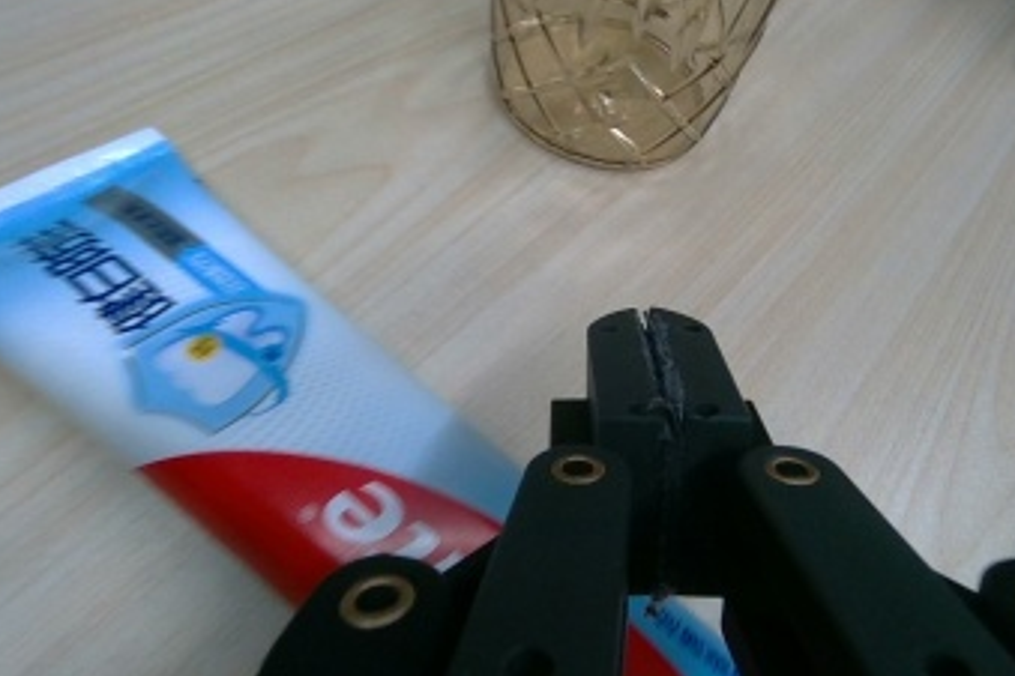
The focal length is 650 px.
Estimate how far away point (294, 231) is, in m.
0.158
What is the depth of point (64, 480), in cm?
12.2
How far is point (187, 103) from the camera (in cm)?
17.0
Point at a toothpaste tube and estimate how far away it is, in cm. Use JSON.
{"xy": [127, 297], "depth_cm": 12.0}
